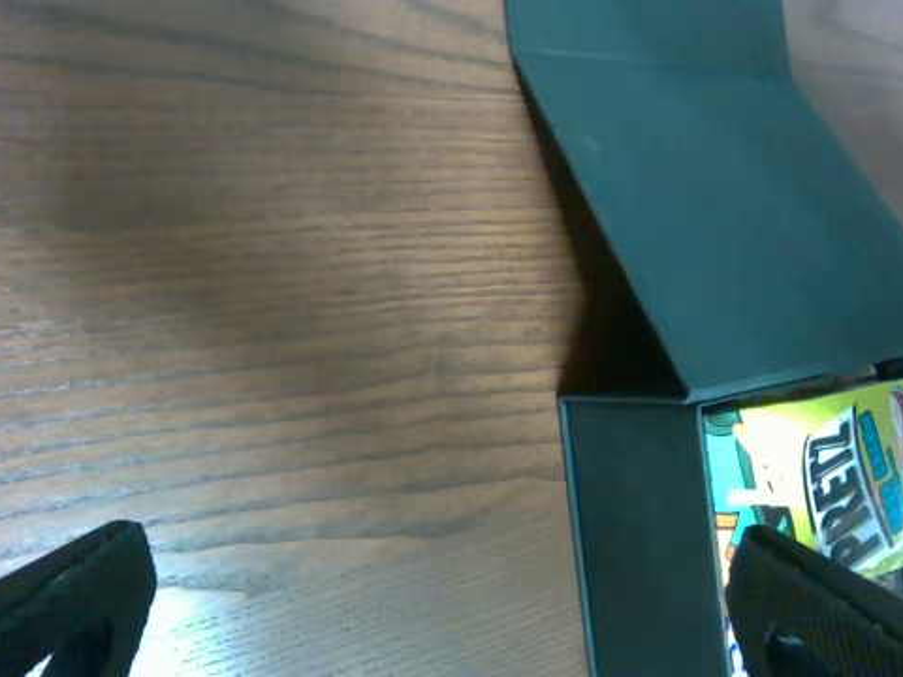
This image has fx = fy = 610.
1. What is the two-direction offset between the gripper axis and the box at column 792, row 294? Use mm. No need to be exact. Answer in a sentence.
Move the gripper 151 mm to the right and 24 mm down.
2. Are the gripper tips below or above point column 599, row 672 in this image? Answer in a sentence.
The gripper tips appear above point column 599, row 672 in the image.
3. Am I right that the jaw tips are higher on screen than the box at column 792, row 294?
No.
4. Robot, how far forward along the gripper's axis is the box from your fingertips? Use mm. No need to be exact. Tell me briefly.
Still 170 mm.
